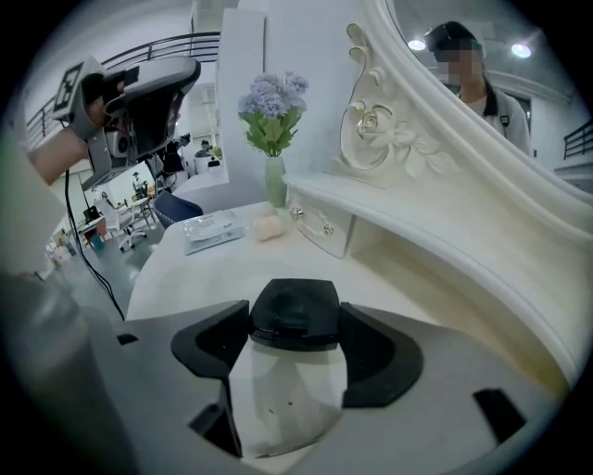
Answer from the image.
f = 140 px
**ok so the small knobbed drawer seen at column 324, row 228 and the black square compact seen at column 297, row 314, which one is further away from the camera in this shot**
small knobbed drawer

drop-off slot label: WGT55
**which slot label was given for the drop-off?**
The drop-off slot label is WGT55.

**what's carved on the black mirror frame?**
The frame is white, with carved flowers and leaves.

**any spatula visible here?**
No, I don't see a spatula in this photo.

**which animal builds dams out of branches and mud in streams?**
Beavers build dams out of branches and mud.

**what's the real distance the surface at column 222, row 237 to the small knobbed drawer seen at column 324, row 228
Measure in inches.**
7.1

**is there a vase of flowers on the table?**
Yes, near the wall.

